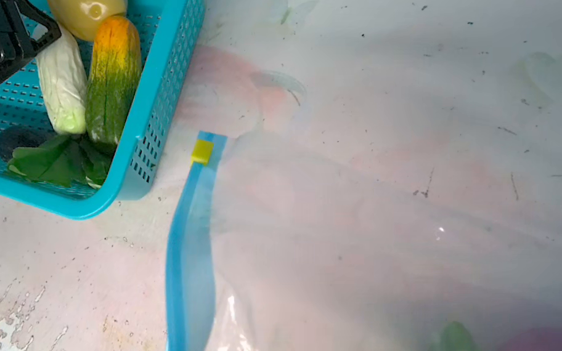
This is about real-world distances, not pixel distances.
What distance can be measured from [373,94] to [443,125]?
54 mm

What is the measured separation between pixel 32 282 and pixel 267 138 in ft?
0.87

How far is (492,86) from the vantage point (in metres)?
0.35

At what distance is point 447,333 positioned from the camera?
1.025ft

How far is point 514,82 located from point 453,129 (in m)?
0.05

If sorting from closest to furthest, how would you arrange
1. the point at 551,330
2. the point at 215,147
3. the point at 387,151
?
the point at 551,330
the point at 387,151
the point at 215,147

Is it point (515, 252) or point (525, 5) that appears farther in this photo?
point (525, 5)

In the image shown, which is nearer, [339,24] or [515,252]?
[515,252]

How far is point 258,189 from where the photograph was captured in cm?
35.9

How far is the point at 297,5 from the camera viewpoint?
1.319ft

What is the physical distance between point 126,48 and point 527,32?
300 mm

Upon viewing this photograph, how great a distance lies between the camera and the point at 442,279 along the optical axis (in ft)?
1.06

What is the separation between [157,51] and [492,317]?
10.85 inches

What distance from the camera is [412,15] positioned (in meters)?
0.38

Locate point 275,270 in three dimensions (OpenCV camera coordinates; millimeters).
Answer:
(-6, 71, 339)

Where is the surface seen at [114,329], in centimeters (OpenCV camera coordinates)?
(-14.6, 12.9, 34.2)

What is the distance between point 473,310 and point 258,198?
16.1 cm

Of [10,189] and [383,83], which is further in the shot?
[383,83]

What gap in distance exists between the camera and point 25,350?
13.72 inches

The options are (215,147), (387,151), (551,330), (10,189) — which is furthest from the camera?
(215,147)

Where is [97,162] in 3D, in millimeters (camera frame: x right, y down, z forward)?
(-155, -10, 331)

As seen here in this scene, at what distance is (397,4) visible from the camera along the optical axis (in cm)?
38.6

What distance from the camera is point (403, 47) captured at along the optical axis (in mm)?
374
